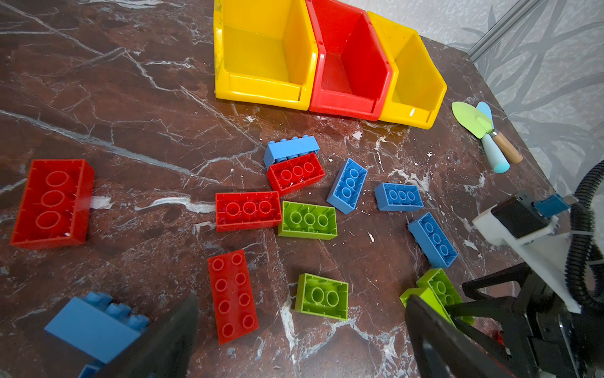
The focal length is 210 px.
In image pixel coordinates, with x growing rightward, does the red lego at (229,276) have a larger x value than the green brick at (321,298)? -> no
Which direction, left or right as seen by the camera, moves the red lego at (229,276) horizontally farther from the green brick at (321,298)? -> left
